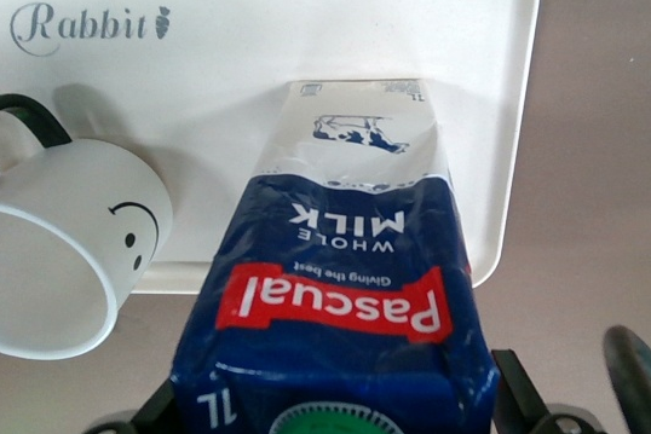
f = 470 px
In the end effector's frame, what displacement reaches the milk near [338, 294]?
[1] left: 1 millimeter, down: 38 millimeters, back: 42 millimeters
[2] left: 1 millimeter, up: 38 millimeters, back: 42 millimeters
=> 2
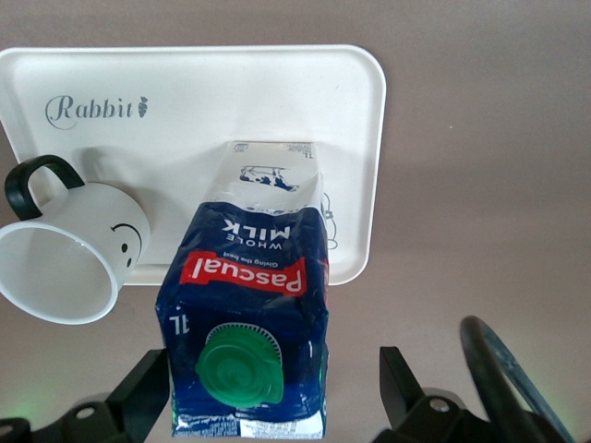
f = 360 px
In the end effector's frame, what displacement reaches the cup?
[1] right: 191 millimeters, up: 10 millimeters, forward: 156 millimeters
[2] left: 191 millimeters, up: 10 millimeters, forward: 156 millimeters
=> 2
